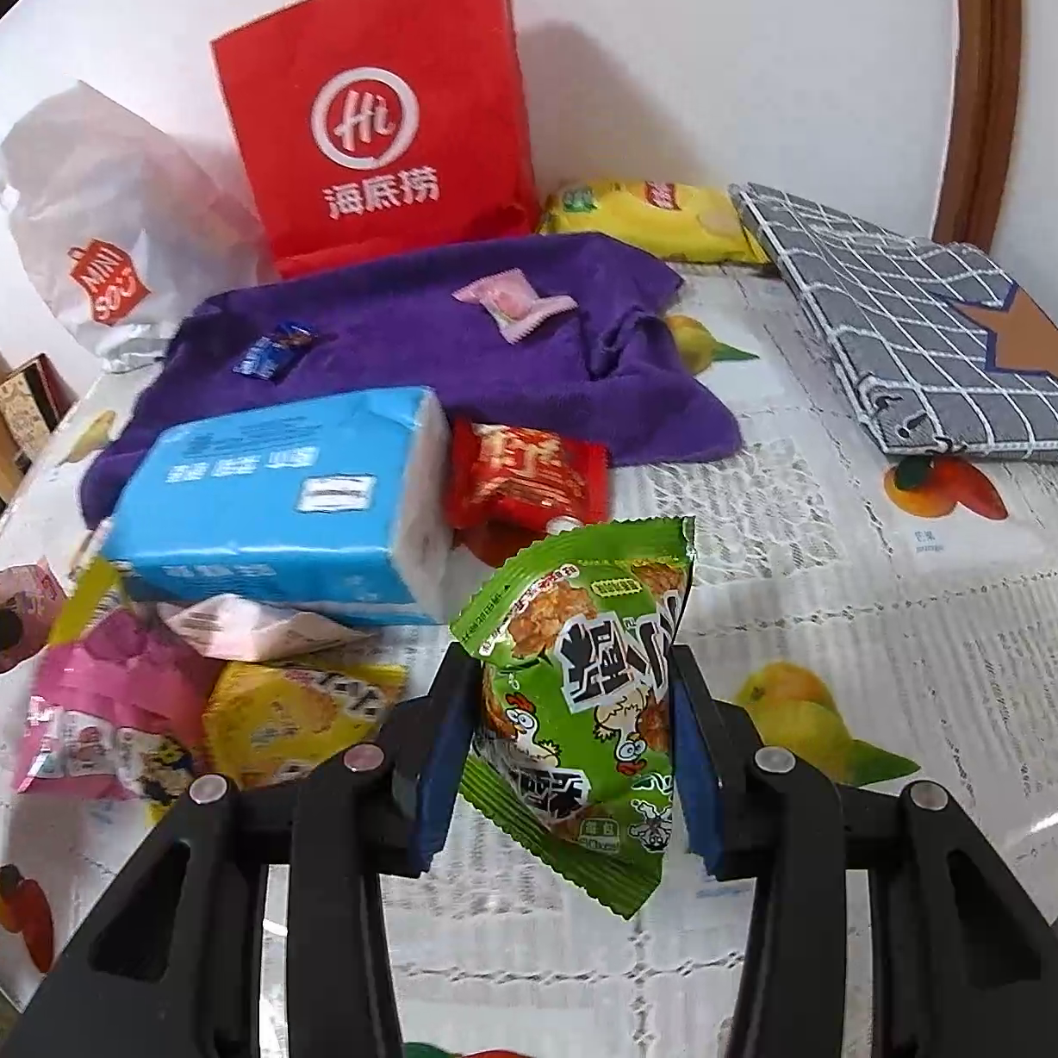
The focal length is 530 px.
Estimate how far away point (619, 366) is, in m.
0.25
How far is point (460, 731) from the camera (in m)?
0.09
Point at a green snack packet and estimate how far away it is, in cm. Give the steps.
Position in the image: (569, 631)
Edges: (483, 704), (670, 719)
Apparent size = sqrt((670 - 483)**2 + (719 - 704)**2) = 188 px
Real size ~ 3.6 cm
Distance from the camera = focal length * real size / apparent size = 530 * 3.6 / 188 = 10.1 cm
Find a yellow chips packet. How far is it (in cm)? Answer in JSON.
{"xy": [670, 220], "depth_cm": 37.8}
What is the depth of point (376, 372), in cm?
31.2
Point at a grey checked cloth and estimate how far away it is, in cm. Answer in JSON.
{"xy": [943, 356], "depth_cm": 26.7}
